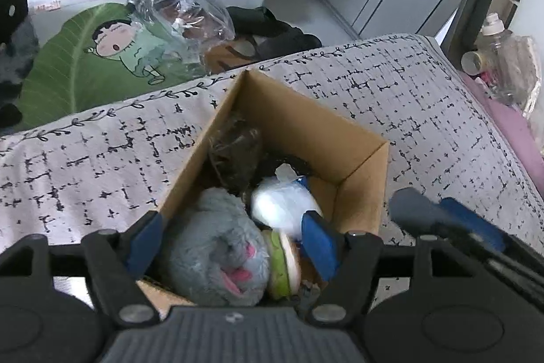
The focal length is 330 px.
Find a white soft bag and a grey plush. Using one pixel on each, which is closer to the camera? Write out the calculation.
White soft bag: at (281, 204), depth ≈ 24.9 cm
Grey plush: at (214, 246), depth ≈ 22.2 cm
Depths: 22.2 < 24.9
Answer: grey plush
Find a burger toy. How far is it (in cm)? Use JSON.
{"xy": [283, 265], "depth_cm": 23.2}
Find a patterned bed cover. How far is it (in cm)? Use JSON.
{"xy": [60, 162], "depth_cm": 28.1}
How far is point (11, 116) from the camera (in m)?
0.73
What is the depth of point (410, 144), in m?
0.42
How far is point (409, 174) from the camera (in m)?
0.39
